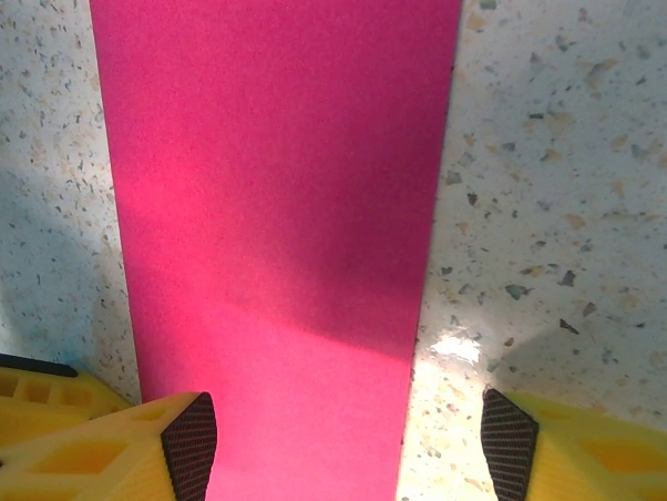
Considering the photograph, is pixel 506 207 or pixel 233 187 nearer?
pixel 506 207

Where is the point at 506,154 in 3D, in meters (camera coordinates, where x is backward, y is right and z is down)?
(-0.083, 0.033, -0.018)

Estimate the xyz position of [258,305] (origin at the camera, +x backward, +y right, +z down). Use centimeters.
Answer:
(-12.0, -2.1, 1.5)

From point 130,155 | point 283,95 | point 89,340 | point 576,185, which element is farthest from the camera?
point 89,340

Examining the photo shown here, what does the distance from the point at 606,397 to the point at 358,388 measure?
5.6cm

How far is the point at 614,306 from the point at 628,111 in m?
0.036

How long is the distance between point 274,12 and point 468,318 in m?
0.080

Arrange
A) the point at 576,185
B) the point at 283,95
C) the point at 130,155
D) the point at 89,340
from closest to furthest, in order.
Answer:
the point at 576,185
the point at 283,95
the point at 130,155
the point at 89,340

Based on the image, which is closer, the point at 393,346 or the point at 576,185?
the point at 576,185

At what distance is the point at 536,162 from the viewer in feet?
0.265

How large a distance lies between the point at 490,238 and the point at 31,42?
0.477 feet

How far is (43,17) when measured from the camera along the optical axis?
12.8 cm

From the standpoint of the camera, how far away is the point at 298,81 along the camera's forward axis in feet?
0.321

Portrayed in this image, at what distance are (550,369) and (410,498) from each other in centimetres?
5.5

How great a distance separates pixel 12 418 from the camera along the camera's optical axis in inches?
5.31

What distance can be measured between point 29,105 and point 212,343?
0.098 meters

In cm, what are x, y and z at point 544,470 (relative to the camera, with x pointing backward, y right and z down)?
(-6.6, 3.3, 3.4)

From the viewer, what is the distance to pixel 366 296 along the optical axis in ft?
0.342

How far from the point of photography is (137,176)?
128 mm

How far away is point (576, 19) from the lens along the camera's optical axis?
72 mm

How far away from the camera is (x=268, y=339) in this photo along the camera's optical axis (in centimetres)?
12.2

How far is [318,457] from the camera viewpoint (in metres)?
0.126
